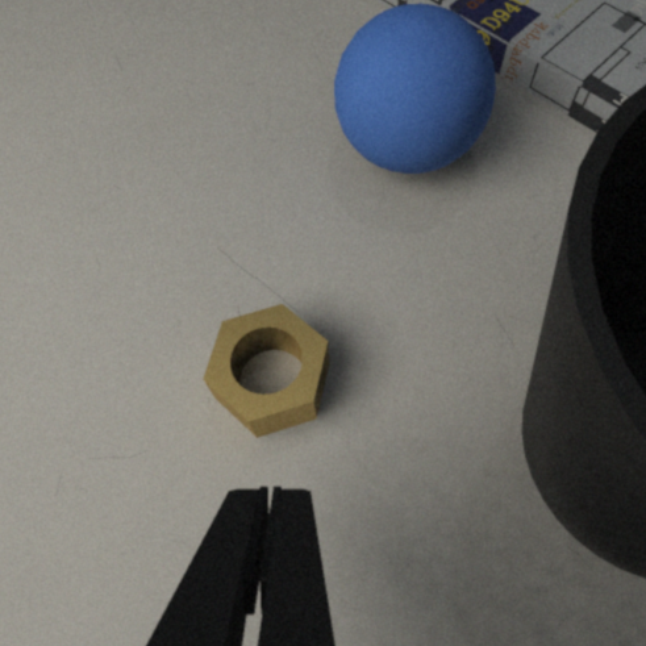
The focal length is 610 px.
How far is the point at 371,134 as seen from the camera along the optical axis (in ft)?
0.502

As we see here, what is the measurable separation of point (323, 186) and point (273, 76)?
48 millimetres

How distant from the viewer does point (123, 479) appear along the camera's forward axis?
14.2 centimetres

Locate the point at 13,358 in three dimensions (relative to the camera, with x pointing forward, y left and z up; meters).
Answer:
(0.157, 0.079, -0.009)

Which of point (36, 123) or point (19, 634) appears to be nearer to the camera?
point (19, 634)

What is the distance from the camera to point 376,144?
6.08 inches

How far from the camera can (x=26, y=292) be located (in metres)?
0.166

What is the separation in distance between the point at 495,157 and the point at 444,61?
45mm

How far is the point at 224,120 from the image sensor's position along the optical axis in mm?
190

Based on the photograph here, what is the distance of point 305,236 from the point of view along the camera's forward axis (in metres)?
0.170

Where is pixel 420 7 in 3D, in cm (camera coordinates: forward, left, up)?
(14.8, -2.4, 7.7)

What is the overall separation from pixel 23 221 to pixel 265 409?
0.098m

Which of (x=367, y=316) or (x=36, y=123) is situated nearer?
(x=367, y=316)

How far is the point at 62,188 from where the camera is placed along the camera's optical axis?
0.593ft

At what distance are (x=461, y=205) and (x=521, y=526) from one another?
87 mm

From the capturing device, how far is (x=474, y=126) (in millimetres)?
153

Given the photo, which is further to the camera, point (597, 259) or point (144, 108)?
point (144, 108)

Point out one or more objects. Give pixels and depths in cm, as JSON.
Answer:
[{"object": "nut", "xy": [255, 341], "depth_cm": 14.8}, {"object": "book", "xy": [546, 9], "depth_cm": 18.8}, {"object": "ball", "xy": [415, 88], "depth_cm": 14.3}]
